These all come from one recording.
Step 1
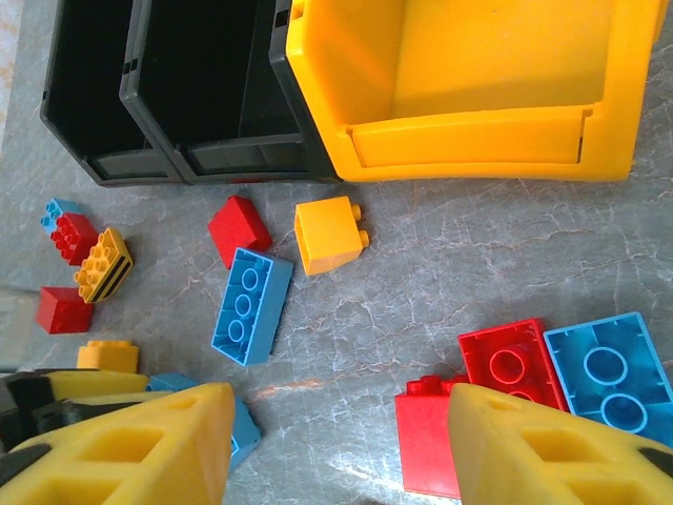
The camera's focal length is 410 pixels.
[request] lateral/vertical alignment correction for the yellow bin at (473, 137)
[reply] right: 5.1 centimetres, then up: 4.2 centimetres
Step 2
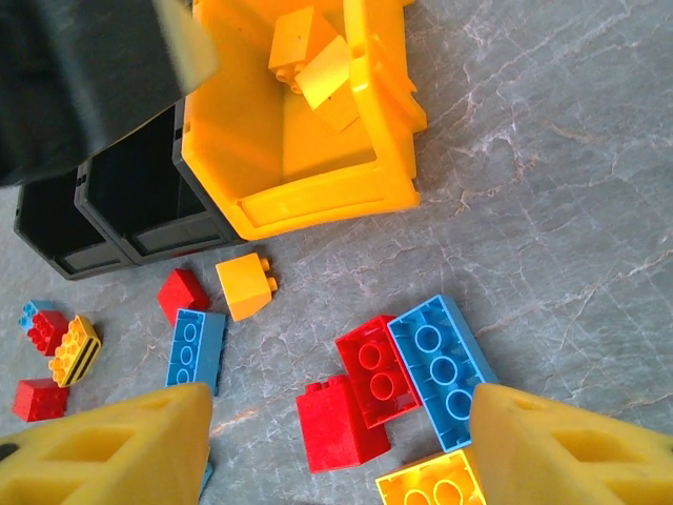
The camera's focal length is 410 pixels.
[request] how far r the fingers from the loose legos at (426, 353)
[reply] approx. 11.6 centimetres
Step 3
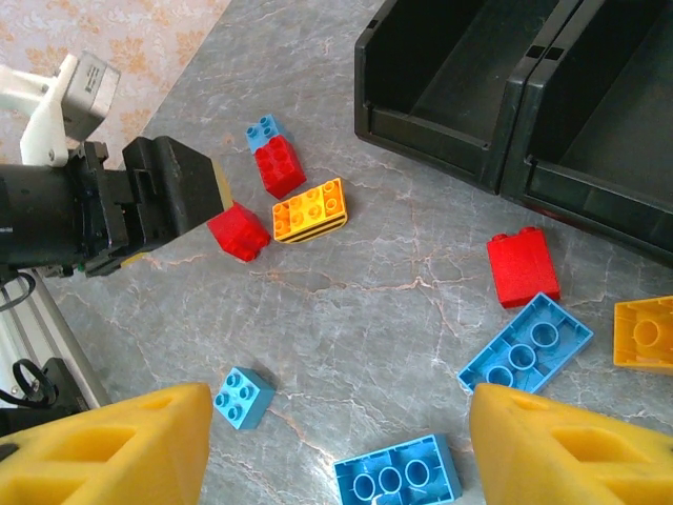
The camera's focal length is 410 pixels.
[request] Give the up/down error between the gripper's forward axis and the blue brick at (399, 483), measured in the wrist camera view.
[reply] down: 13.9 centimetres
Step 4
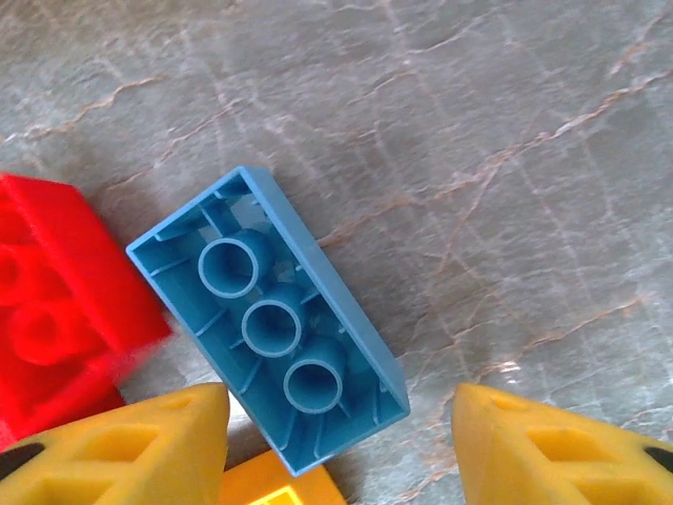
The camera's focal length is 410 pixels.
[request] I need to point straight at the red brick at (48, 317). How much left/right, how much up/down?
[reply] left: 6.9 centimetres, then up: 1.7 centimetres
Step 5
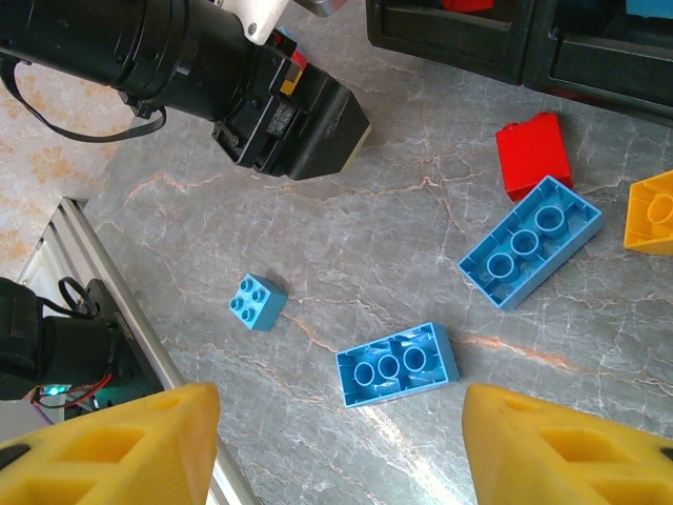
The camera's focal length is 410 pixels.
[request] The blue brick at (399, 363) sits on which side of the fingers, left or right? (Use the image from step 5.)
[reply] right
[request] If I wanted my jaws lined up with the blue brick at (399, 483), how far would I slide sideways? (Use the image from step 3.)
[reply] right: 3.1 centimetres
